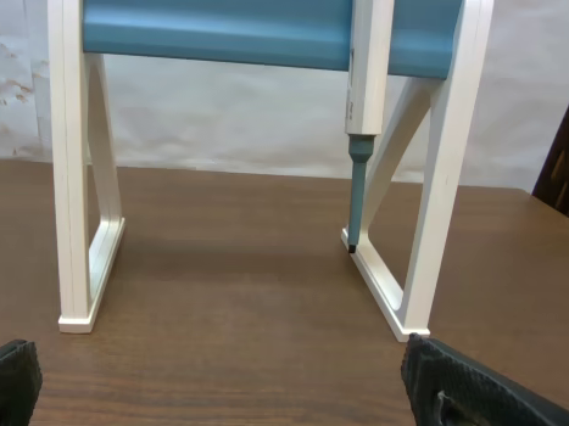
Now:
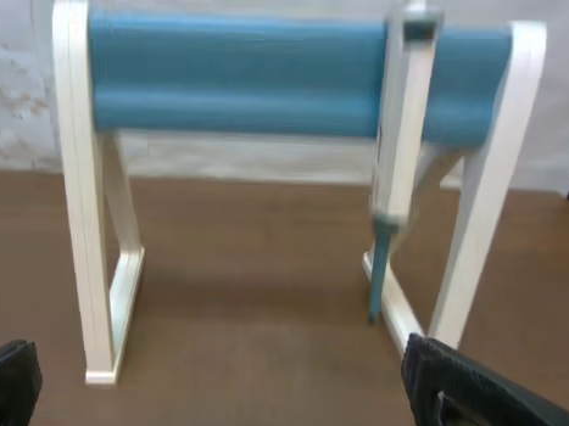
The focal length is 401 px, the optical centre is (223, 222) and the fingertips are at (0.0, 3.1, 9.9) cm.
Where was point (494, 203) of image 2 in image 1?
[460, 138]
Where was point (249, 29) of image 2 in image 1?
out of view
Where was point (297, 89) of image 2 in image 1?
[277, 18]
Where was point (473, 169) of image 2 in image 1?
[438, 106]
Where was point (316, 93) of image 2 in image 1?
[293, 22]
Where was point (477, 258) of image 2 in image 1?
[446, 200]
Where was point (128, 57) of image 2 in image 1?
out of view
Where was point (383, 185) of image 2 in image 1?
[356, 105]
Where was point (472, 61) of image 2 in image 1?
out of view
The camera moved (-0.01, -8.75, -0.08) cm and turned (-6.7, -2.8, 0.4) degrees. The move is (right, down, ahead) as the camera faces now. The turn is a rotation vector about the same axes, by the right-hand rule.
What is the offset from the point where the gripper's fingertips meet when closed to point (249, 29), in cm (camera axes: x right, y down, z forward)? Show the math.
Match in image 1: out of view, so can't triangulate
Depth by eye ≈ 24.2 cm
Right of the camera = (x - centre x) × depth / focal length = (249 - 223) × 24.2 / 401 = 1.6 cm
Down from the camera = (y - centre y) × depth / focal length = (29 - 222) × 24.2 / 401 = -11.6 cm
Offset = (right, down, depth) - fingertips = (1.6, -11.6, 24.2) - (0.0, 3.1, 9.9) = (1.6, -14.7, 14.3) cm
Between the fingers? no
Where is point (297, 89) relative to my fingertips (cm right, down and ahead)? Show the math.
Match in image 1: (277, 18)
Lens distortion: small
With the camera's turn undone = (277, 18) rotated by (6.7, 2.8, -0.4) degrees = (300, -48)
Disparity in y = -48 - 89 = -137 px
Pixels from centre = -48 - 222 = -270 px
Depth = (focal length × move down - pixels from centre × move ahead) / disparity = (401 × (-8.75) - (-270) × (-0.08)) / (-137) = (-3508.75 - 21.6) / (-137) = -3530.35 / (-137) = 25.8 cm
Right of the camera = (x - centre x) × depth / focal length = (297 - 223) × 25.8 / 401 = 4.8 cm
Down from the camera = (y - centre y) × depth / focal length = (89 - 222) × 25.8 / 401 = -8.6 cm
Offset = (right, down, depth) - fingertips = (4.8, -8.6, 25.8) - (0.0, 3.1, 9.9) = (4.8, -11.7, 15.9) cm
Between the fingers? no
